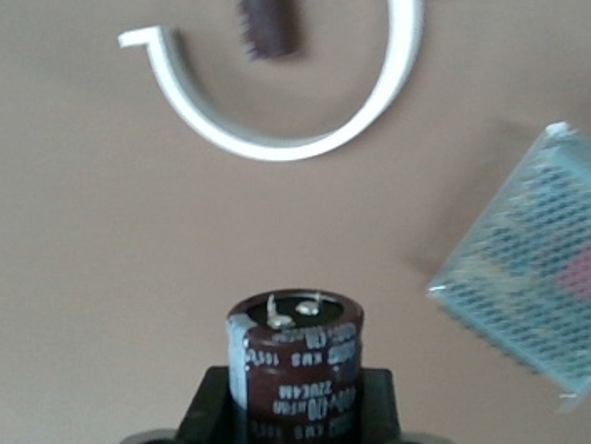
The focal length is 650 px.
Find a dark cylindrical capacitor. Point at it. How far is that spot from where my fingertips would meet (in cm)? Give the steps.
Where the fingertips would meet: at (296, 427), depth: about 16.4 cm
Dark cylindrical capacitor: at (292, 338), depth: about 13.0 cm
Ahead = object depth - fingertip depth = 13.0 - 16.4 = -3.4 cm
Right of the fingertips: about 0.1 cm
Down from the fingertips: about -3.1 cm
Straight-line distance = sqrt(ahead^2 + right^2 + down^2) = sqrt((-3.4)^2 + 0.1^2 + (-3.1)^2) = 4.6 cm
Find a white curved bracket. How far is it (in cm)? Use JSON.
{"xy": [186, 95], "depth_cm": 40.1}
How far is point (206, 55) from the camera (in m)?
0.408
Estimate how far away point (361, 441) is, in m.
0.141
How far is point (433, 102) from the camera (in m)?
0.375
